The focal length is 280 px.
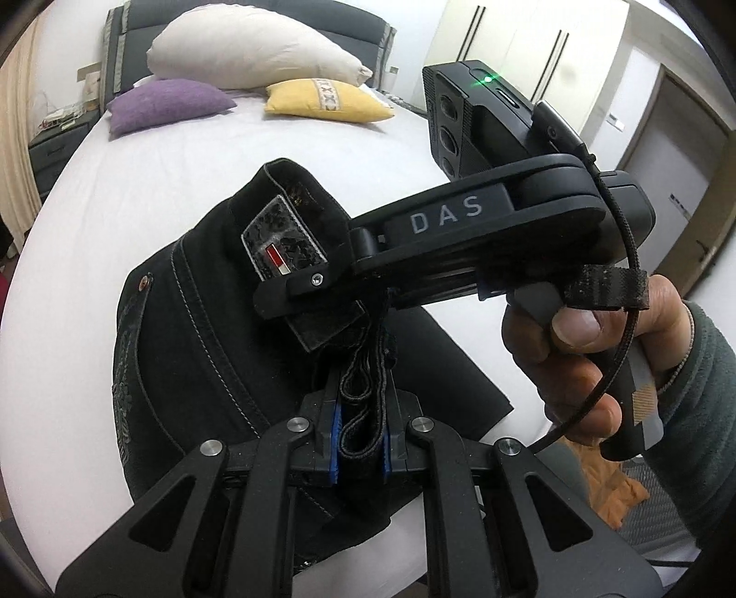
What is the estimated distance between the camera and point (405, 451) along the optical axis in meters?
0.07

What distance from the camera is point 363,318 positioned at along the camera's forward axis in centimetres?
10.9

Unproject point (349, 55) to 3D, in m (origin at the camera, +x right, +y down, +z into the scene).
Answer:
(-0.062, -1.069, 0.901)

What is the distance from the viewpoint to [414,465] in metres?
0.07

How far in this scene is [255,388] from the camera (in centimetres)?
12.3

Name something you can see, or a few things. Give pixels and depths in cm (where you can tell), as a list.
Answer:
- yellow pillow (321, 99): 73.9 cm
- purple pillow (166, 104): 47.9 cm
- white bed (229, 152)
- orange cloth (612, 487)
- leather label (283, 248)
- white pillow (248, 46)

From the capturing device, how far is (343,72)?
0.92 meters

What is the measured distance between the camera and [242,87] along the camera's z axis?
0.84m

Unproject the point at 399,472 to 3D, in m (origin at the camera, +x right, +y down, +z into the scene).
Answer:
(0.009, 0.045, 0.064)

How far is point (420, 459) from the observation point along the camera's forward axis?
2.70 inches

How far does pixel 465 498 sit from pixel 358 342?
73 mm

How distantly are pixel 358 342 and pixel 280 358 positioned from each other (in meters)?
0.04

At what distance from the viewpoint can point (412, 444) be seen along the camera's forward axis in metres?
0.07

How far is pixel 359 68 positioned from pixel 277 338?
131.0 centimetres
